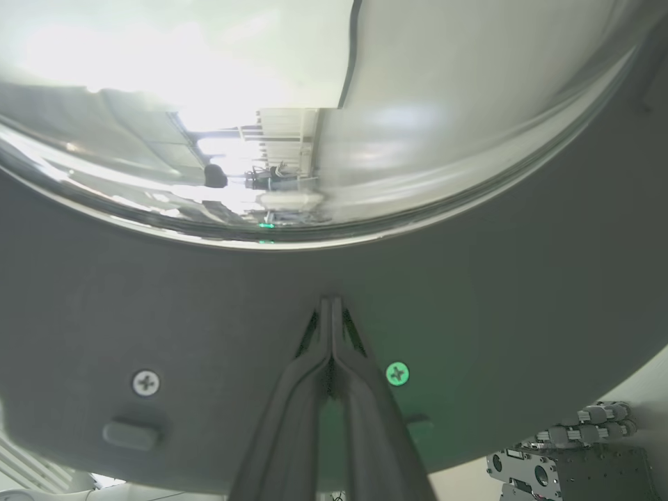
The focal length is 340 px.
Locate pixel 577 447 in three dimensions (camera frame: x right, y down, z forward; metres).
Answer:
(0.235, 0.190, 0.333)

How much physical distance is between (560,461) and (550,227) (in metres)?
0.310

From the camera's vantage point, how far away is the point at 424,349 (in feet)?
0.402

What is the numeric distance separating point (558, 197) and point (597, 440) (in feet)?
1.131

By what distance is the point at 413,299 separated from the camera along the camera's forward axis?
0.122 metres

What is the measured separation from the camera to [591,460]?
326 mm

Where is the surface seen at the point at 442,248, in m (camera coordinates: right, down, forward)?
(0.039, -0.001, 0.125)

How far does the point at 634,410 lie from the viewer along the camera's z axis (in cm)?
36.4

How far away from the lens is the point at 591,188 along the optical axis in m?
0.127

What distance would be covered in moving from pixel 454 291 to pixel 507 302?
21mm

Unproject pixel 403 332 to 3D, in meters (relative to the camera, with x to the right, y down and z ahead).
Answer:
(0.024, 0.029, 0.122)

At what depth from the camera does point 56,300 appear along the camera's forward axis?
0.347 ft

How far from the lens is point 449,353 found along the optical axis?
0.404 ft

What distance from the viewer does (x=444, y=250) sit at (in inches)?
4.92

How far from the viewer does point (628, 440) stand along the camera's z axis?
353 millimetres
